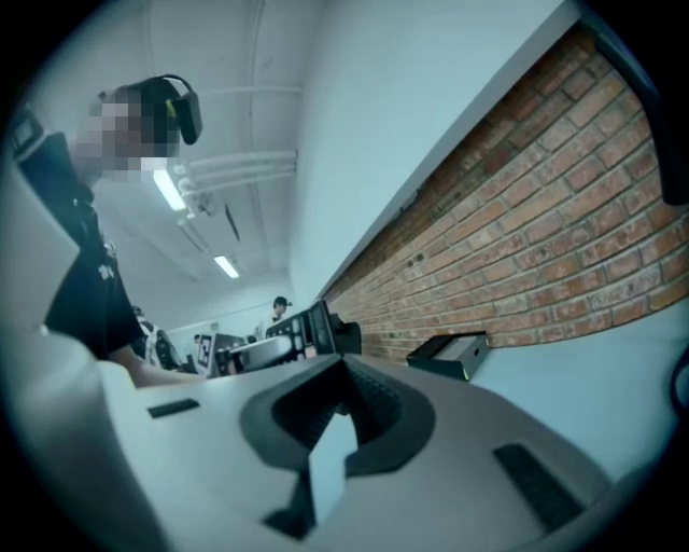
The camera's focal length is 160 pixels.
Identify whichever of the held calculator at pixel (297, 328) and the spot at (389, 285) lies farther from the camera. spot at (389, 285)
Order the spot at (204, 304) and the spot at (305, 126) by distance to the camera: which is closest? spot at (305, 126)
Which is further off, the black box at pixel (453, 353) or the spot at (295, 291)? spot at (295, 291)
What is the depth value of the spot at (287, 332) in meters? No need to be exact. 0.20
